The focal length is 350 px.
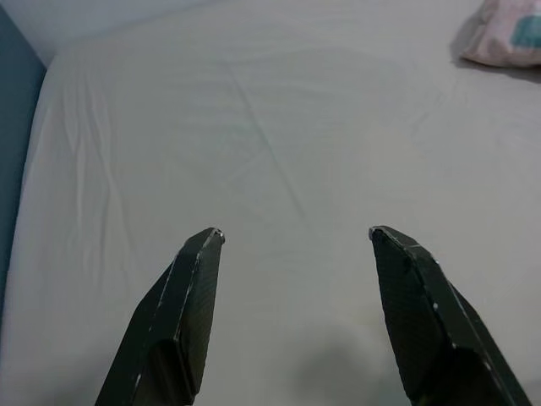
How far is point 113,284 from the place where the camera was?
357mm

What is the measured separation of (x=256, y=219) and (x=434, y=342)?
12.59 inches

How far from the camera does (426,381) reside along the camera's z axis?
0.073 metres

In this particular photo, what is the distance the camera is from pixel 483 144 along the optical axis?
1.384ft

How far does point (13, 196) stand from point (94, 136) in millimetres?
133

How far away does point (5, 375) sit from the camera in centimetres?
31.8

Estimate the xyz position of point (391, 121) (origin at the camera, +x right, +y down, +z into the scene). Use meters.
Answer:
(0.160, -0.109, 0.460)

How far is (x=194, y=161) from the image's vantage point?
450 millimetres

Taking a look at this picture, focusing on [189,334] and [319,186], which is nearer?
[189,334]

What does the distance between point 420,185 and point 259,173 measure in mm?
191

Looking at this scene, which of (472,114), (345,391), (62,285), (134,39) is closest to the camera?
(345,391)

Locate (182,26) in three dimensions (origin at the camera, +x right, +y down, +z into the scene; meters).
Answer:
(-0.204, -0.394, 0.766)

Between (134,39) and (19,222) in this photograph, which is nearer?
(19,222)

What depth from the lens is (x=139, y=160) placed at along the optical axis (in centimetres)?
46.3

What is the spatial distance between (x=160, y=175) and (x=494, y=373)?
0.427 m

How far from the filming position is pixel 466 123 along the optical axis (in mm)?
445

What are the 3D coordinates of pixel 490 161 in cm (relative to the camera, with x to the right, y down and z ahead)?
(26.0, -4.8, 40.6)

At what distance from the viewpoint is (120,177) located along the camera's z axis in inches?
17.56

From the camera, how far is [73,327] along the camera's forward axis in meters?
0.337

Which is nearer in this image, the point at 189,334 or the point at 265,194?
the point at 189,334

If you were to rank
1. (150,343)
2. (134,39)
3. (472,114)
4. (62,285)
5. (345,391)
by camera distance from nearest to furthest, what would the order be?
(150,343), (345,391), (62,285), (472,114), (134,39)

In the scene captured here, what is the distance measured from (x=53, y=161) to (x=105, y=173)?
0.096 metres

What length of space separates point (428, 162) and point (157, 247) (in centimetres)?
33.1
